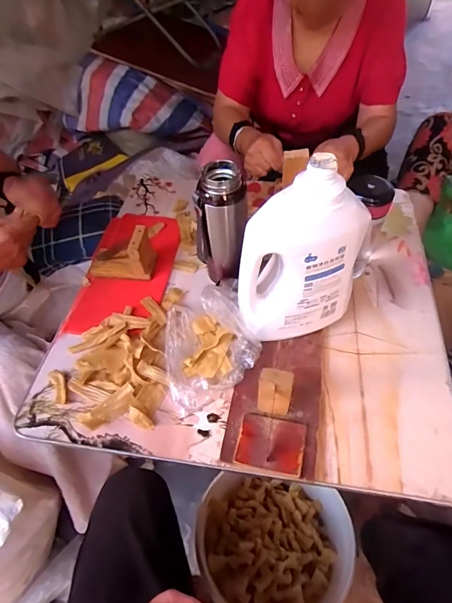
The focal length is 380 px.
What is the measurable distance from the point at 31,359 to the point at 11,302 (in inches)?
9.83

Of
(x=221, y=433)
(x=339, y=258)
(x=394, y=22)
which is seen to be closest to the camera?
(x=339, y=258)

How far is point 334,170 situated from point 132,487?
463 millimetres

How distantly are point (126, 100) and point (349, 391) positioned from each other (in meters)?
1.50

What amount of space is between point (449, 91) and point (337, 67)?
166.0cm

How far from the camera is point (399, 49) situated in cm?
84.1

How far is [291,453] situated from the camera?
1.511 ft

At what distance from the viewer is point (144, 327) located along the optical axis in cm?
59.5

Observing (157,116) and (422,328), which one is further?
(157,116)

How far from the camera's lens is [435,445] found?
1.584ft

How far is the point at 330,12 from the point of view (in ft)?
2.51

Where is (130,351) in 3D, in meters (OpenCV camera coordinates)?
(-0.142, 0.075, 0.566)

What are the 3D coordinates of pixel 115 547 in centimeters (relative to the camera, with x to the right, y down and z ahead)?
(-13.9, 30.9, 47.4)

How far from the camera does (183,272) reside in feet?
2.26

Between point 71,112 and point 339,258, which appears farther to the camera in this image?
point 71,112

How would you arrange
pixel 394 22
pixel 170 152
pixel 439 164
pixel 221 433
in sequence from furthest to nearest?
1. pixel 170 152
2. pixel 439 164
3. pixel 394 22
4. pixel 221 433

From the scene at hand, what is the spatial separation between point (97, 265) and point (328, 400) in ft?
1.52

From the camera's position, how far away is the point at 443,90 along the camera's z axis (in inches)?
81.77

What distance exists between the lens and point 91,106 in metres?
1.71

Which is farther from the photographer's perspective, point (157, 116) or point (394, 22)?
point (157, 116)

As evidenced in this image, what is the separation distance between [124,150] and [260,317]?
1.44 metres

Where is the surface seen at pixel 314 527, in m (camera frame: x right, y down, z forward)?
(0.174, 0.446, 0.743)

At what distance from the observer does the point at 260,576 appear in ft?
2.11
